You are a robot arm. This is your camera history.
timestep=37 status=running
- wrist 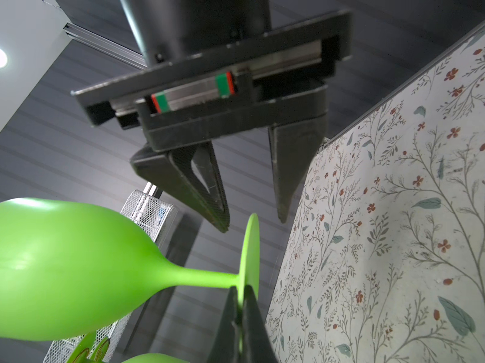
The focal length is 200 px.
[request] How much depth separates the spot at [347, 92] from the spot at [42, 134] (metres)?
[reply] Looks like 0.104 meters.
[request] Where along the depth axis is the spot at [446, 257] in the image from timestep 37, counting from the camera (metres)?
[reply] I'd estimate 0.205 meters.
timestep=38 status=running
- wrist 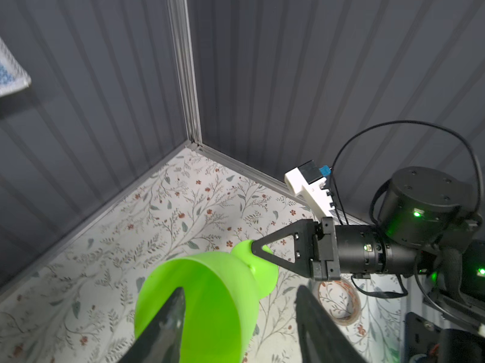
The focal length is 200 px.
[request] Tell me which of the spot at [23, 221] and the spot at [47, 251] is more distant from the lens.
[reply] The spot at [47, 251] is more distant.
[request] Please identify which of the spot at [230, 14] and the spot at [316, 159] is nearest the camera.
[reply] I'd say the spot at [230, 14].
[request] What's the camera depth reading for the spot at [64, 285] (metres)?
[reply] Roughly 0.423 meters from the viewpoint.
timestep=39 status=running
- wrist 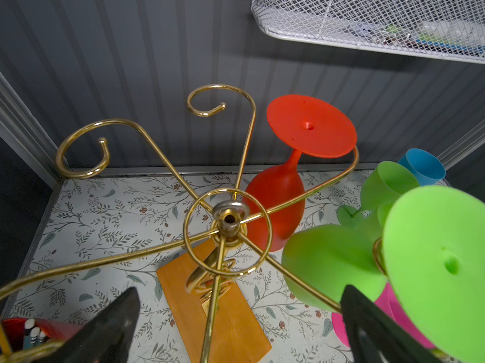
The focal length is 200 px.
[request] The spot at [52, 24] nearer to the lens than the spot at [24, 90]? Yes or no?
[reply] yes
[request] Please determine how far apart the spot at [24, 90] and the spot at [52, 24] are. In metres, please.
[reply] It's about 0.146 meters.
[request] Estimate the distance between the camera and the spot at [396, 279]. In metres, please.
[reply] That's 0.104 meters.
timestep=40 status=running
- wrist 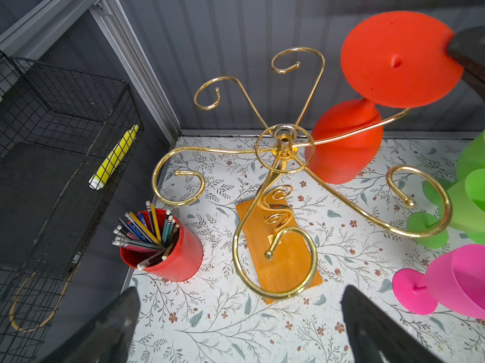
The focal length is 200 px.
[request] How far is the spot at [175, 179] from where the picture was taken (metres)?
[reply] It's roughly 0.590 meters from the lens.
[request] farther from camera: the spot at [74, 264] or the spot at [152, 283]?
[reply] Farther: the spot at [152, 283]
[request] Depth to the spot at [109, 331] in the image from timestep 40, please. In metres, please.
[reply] It's roughly 0.073 meters from the lens.
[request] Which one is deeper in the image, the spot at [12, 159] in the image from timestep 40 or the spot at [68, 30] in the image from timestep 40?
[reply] The spot at [68, 30] in the image from timestep 40 is further away.
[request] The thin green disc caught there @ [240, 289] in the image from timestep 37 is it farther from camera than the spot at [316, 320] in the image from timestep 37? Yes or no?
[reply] no
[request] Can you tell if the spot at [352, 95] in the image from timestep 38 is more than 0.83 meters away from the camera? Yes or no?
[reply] no
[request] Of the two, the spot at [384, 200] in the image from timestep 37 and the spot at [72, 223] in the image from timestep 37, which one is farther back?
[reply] It's the spot at [384, 200] in the image from timestep 37.
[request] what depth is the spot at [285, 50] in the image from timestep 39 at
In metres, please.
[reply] Roughly 0.384 meters.
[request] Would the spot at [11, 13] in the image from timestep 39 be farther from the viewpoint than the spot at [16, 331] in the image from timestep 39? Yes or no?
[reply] yes
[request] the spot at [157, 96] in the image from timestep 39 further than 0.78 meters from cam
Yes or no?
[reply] no
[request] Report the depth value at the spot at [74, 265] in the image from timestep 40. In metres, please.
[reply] 0.226 meters, roughly.
